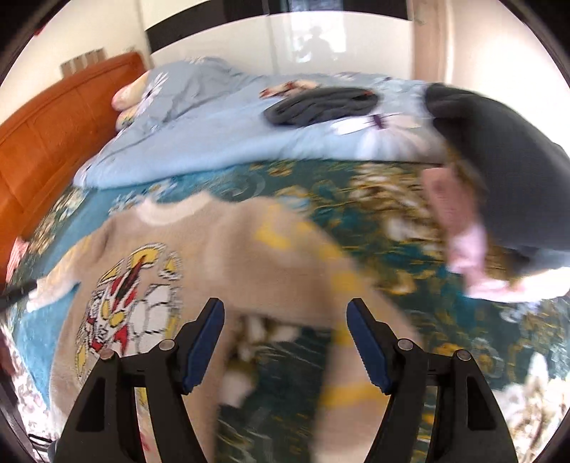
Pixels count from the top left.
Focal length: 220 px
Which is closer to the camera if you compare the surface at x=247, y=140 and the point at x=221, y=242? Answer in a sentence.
That would be the point at x=221, y=242.
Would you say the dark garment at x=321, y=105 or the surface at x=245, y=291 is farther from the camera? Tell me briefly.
Farther: the dark garment at x=321, y=105
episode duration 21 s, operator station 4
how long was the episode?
The episode lasted 21 s.
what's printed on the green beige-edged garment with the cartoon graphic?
It's a beige garment, not green.
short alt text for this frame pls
Clothes spread on a patterned bed, black gripper fingers in front
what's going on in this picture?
Two black gripper fingers hover over a bed with a dark floral cover, where a beige garment with a cartoon print lies near a light blue blanket and some piled clothes.
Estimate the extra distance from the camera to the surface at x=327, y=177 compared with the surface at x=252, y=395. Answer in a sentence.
That's about 18.5 cm.
